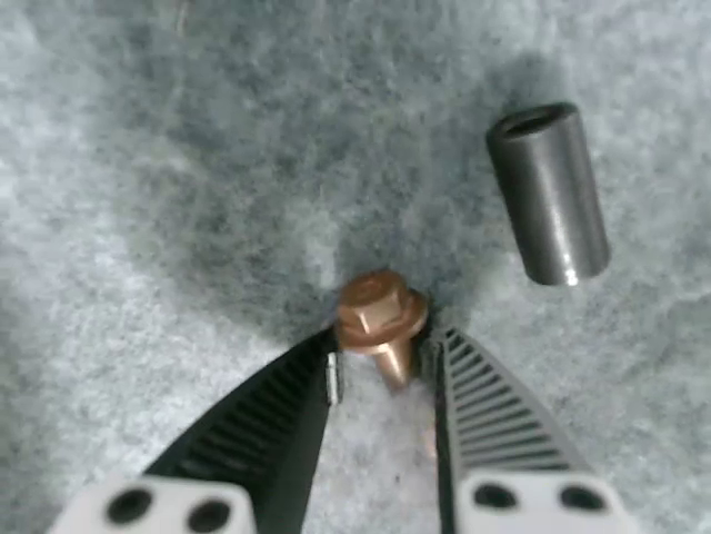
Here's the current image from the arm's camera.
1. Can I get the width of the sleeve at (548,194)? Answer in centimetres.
1.8
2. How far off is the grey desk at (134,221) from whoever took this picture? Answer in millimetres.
100
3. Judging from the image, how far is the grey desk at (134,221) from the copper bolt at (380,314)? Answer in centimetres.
5.4
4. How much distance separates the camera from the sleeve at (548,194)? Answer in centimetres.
10.4
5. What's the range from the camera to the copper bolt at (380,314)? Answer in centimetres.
10.8
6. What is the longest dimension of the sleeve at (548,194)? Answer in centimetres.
4.0
